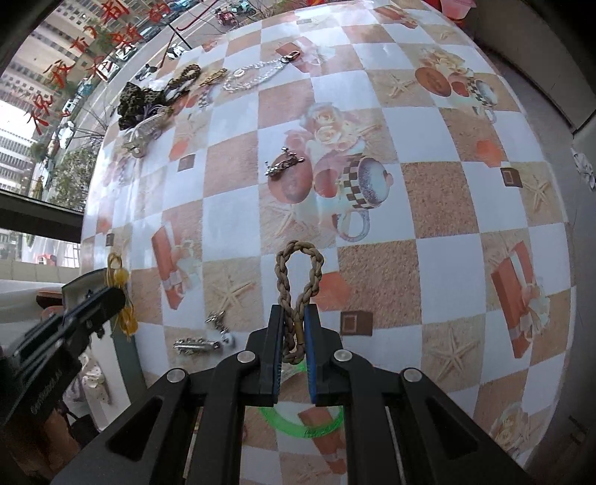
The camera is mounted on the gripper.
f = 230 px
- What depth does the camera see the spot at column 275, row 85 at?
- Around 0.216 metres
- Distance, the spot at column 103, row 227 to the checked tablecloth at column 447, row 194?
- Around 0.452 metres
- How far back is the spot at column 151, row 83 relative to the checked tablecloth at column 447, row 194, as seen by the camera?
- Around 0.164 metres
- In the actual world, the spot at column 217, row 129 is how far from the spot at column 275, row 85?
- Around 0.087 metres
- For the log: distance between the spot at column 207, row 443 and the spot at column 151, row 83?
- Around 0.573 metres
- Taking depth into account, what's the distance between the spot at column 238, row 80 and the spot at column 356, row 235?
- Around 0.257 metres
- Estimate the camera's range to the spot at column 103, row 227.
- Around 0.277 metres
